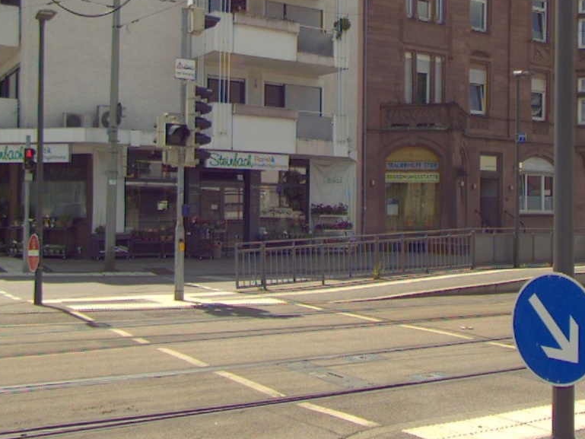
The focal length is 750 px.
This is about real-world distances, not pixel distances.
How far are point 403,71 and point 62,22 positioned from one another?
44.8 ft

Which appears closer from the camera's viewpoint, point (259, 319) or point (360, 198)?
point (259, 319)

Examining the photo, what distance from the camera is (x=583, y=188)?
3562 centimetres

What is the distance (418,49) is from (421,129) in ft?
11.9

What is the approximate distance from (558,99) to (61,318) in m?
29.6

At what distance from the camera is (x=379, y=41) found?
28911 millimetres

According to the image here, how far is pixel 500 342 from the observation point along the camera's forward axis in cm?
864

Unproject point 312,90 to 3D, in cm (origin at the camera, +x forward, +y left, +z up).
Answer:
(2732, -72, 456)

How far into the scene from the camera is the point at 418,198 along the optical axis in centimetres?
2946

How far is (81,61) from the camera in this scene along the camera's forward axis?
74.2ft

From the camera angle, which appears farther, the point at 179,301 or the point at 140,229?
the point at 140,229

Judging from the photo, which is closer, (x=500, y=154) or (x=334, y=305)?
(x=334, y=305)

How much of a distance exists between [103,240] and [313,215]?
927 cm

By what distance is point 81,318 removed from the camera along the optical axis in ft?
33.0

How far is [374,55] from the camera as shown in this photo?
28.7m

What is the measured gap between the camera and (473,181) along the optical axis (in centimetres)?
3165

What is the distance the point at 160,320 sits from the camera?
9786 mm

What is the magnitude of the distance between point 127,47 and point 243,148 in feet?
15.6

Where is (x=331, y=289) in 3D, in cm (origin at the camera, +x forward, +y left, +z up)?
(1379, -70, -123)

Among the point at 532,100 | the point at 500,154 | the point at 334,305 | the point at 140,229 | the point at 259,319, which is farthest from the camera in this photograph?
the point at 532,100

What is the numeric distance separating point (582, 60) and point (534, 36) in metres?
3.02

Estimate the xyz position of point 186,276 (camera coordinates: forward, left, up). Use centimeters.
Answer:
(1692, 240, -124)

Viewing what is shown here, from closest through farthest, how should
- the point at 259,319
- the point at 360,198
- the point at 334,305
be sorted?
1. the point at 259,319
2. the point at 334,305
3. the point at 360,198
